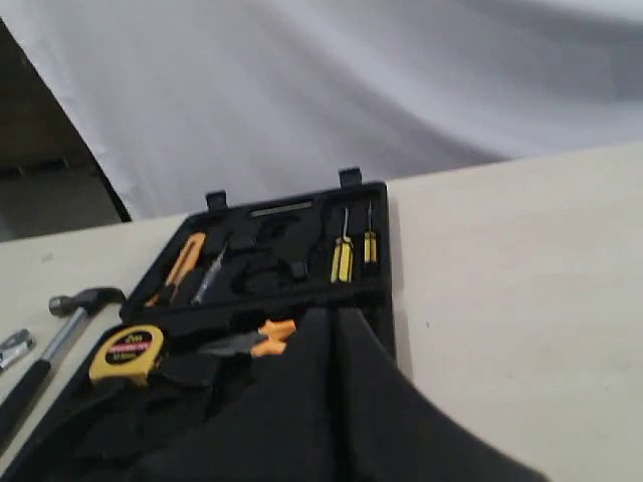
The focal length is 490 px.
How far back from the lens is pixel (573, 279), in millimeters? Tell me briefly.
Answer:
Measured from the camera, pixel (573, 279) is 413 mm away.
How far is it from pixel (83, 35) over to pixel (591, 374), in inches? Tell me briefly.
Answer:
Between pixel (83, 35) and pixel (591, 374), the distance is 40.2 in.
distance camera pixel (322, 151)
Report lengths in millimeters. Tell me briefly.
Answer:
In this image, the depth of pixel (322, 151) is roughly 957 mm.
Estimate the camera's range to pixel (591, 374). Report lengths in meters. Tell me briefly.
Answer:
In camera coordinates, pixel (591, 374) has a depth of 0.331 m.
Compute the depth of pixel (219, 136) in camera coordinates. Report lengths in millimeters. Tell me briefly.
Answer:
The camera is separated from pixel (219, 136) by 1025 mm.
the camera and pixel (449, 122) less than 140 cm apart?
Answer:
yes
